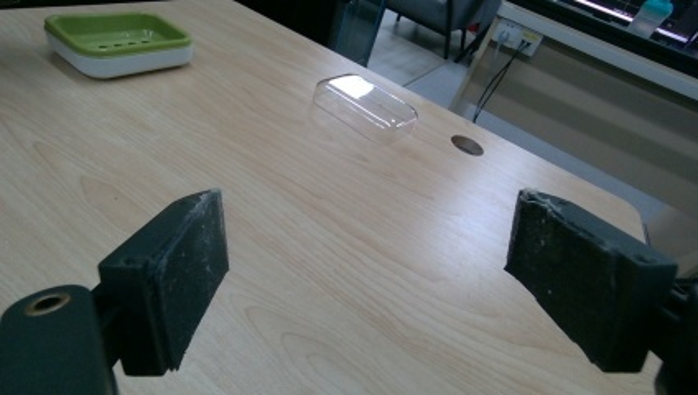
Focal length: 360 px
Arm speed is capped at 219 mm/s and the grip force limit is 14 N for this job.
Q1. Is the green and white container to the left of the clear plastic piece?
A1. Yes, it is to the left.

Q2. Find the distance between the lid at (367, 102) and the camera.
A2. About 46.6 centimetres from the camera.

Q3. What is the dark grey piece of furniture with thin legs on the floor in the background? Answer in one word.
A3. Chair

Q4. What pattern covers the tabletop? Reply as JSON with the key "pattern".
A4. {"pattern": "wood grain"}

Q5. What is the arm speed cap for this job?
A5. 219 mm/s

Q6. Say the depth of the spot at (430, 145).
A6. Around 46.9 centimetres.

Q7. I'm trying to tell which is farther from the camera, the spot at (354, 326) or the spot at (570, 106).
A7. That's the spot at (570, 106).

